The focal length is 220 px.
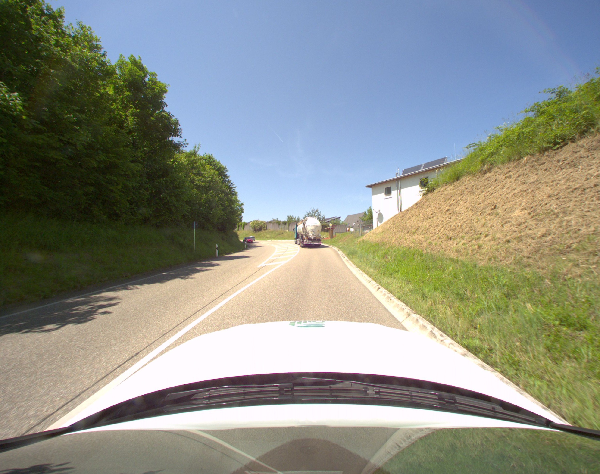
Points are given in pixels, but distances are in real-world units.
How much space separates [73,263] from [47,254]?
72cm

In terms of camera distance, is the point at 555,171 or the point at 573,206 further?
the point at 555,171

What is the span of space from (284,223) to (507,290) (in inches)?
3005

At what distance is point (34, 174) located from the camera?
8.89 metres

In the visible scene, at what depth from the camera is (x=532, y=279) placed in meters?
3.61

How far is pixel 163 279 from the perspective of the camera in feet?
28.0

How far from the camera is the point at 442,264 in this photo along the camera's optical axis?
599 cm

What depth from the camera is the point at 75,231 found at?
927 centimetres

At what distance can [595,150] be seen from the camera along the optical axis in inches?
208

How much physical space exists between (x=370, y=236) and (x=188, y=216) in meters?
15.9

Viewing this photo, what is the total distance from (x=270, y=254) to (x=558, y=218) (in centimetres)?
1889

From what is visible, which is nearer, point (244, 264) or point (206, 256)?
point (244, 264)

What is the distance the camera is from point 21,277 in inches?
250

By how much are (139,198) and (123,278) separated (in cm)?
777

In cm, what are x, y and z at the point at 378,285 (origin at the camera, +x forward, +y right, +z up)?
(630, 208, -139)

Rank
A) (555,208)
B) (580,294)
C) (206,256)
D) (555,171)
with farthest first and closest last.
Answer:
(206,256) → (555,171) → (555,208) → (580,294)

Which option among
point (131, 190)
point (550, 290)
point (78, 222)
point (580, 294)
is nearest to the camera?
point (580, 294)

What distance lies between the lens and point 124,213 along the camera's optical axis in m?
13.2

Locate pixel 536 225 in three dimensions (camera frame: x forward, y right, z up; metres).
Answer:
(4.83, 5.00, 0.21)

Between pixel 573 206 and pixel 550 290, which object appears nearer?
pixel 550 290

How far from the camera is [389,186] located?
78.8ft

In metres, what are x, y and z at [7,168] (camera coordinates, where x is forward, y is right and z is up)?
(7.37, -9.75, 2.18)

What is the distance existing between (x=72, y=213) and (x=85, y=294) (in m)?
6.07
